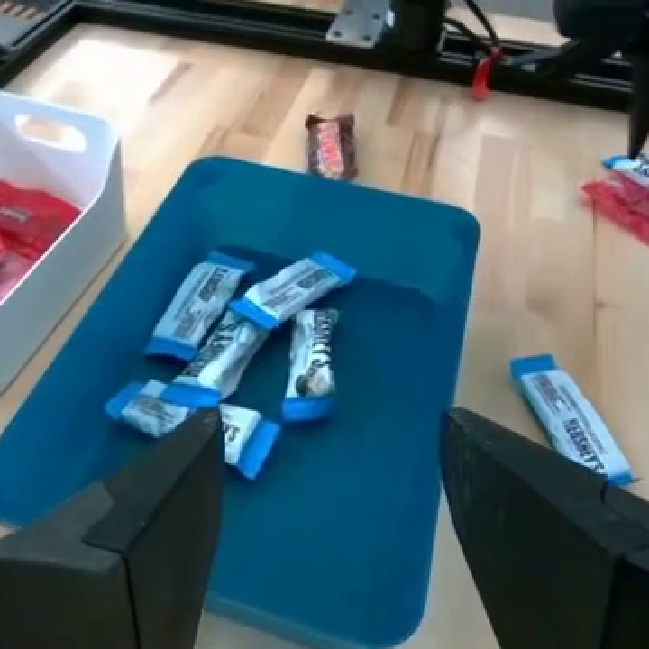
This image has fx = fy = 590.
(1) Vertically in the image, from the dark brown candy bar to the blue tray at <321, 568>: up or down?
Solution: down
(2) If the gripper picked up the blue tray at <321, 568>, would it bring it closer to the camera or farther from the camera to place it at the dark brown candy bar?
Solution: farther
